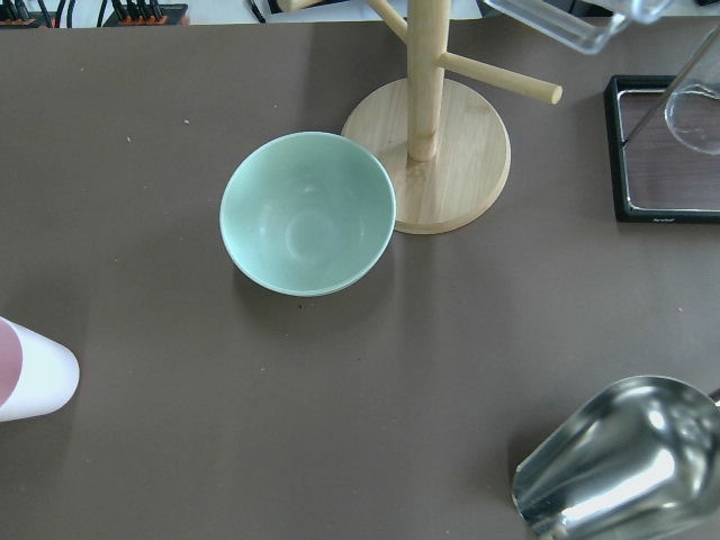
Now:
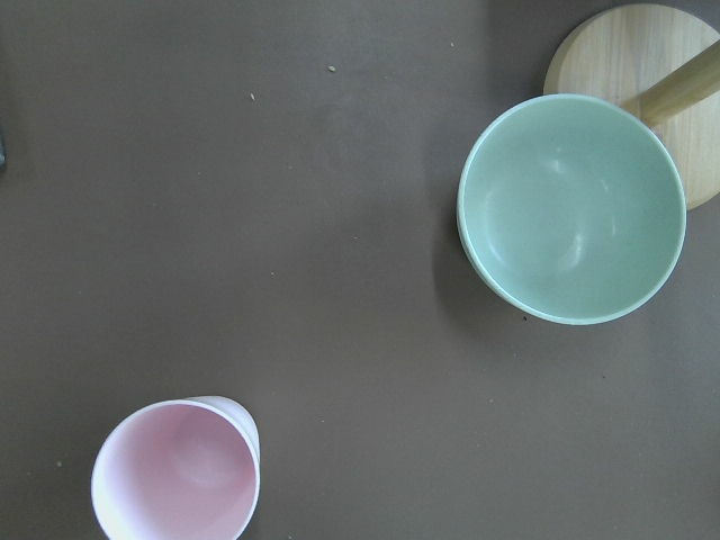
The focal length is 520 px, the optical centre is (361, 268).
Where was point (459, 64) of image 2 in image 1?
[278, 120]
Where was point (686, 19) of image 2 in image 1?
[455, 87]
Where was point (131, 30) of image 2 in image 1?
[59, 97]
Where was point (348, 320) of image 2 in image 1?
[164, 297]
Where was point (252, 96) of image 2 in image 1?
[129, 139]
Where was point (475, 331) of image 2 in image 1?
[259, 313]
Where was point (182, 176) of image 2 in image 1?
[71, 191]
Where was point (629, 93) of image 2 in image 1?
[401, 138]
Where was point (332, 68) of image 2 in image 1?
[187, 121]
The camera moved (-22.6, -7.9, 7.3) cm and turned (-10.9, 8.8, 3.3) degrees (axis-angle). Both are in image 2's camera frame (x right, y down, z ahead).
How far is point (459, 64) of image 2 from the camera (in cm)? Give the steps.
Same point in image 1: (278, 120)
Lens distortion: small
With the camera's turn undone = (278, 120) rotated by (10.9, -8.8, -3.3) degrees = (170, 5)
Shift in x = 170 − 459 = -289 px
Pixels from centre = 170 − 361 = -191 px
Depth = (focal length × move right − pixels from centre × move ahead) / shift = (520 × (-22.6) − (-191) × 7.3) / (-289) = (-11752 − (-1394.3)) / (-289) = -10357.7 / (-289) = 35.8 cm
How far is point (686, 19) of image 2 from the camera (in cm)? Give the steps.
Same point in image 1: (455, 87)
Lens distortion: small
With the camera's turn undone = (455, 87) rotated by (10.9, -8.8, -3.3) degrees = (364, -33)
Shift in x = 364 − 686 = -322 px
Pixels from centre = 364 − 361 = 3 px
Depth = (focal length × move right − pixels from centre × move ahead) / shift = (520 × (-22.6) − 3 × 7.3) / (-322) = (-11752 − 21.9) / (-322) = -11773.9 / (-322) = 36.6 cm
